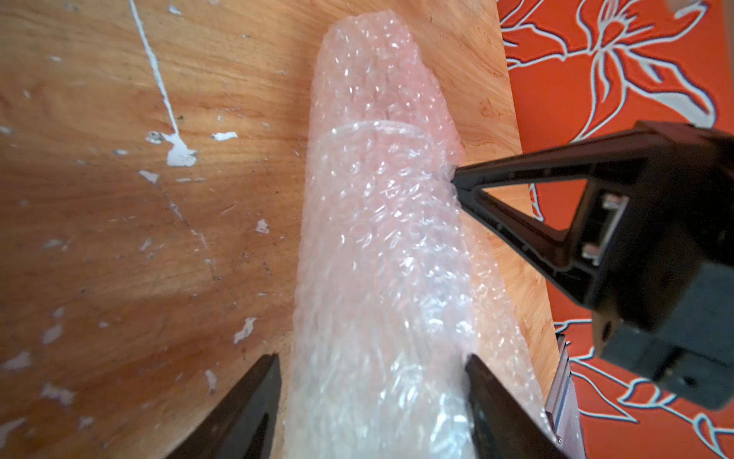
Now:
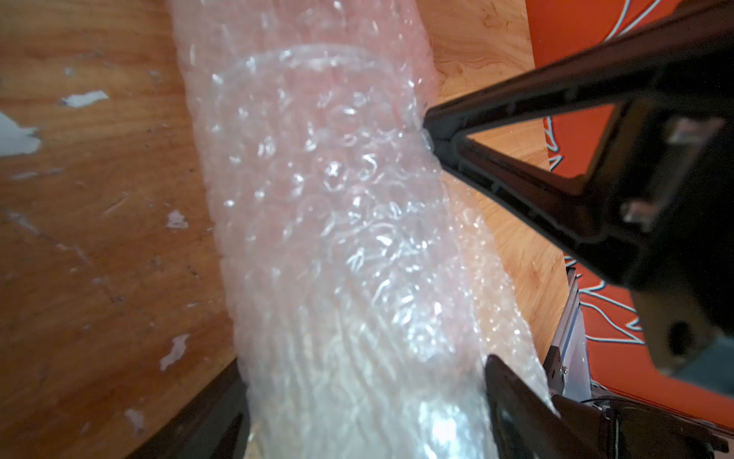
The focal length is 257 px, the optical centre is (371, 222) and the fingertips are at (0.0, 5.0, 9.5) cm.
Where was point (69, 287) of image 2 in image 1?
[191, 262]
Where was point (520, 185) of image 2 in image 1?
[518, 228]
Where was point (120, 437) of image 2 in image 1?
[198, 392]
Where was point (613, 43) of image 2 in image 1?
[574, 144]
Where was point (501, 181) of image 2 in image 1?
[505, 223]
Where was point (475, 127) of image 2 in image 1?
[488, 184]
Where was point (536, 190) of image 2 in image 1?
[529, 233]
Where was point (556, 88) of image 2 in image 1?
[538, 166]
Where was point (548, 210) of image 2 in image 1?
[535, 247]
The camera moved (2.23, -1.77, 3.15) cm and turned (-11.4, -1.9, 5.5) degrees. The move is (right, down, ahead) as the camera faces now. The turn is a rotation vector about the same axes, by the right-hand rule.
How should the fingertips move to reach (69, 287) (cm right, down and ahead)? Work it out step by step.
Match in image 1: (191, 262)
Lens distortion: small
Corrected for the turn = (191, 262) rotated by (11.4, 1.9, -5.5) degrees = (208, 226)
Disparity in x = 208 - 69 = 139 px
Pixels from centre = 208 - 371 = -163 px
Depth = (focal length * move right - pixels from centre * move ahead) / disparity = (257 * 2.23 - (-163) * 3.15) / 139 = (573.11 - (-513.45)) / 139 = 1086.56 / 139 = 7.8 cm
Right of the camera = (x - centre x) * depth / focal length = (69 - 371) * 7.8 / 257 = -9.2 cm
Down from the camera = (y - centre y) * depth / focal length = (287 - 222) * 7.8 / 257 = 2.0 cm
Offset = (right, down, depth) - fingertips = (-9.2, 2.0, 7.8) - (0.0, 5.0, 9.5) = (-9.2, -3.0, -1.7) cm
Is that point where the fingertips would close? no
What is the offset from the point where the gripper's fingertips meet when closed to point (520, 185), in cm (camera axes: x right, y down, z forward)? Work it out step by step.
Match in image 1: (518, 228)
Lens distortion: small, but non-square pixels can throw off triangulation
Depth ≈ 10.3 cm
Right of the camera = (x - centre x) * depth / focal length = (520 - 371) * 10.3 / 257 = 6.0 cm
Down from the camera = (y - centre y) * depth / focal length = (185 - 222) * 10.3 / 257 = -1.5 cm
Offset = (right, down, depth) - fingertips = (6.0, -1.5, 10.3) - (0.0, 5.0, 9.5) = (6.0, -6.5, 0.8) cm
Is that point where the fingertips would close? no
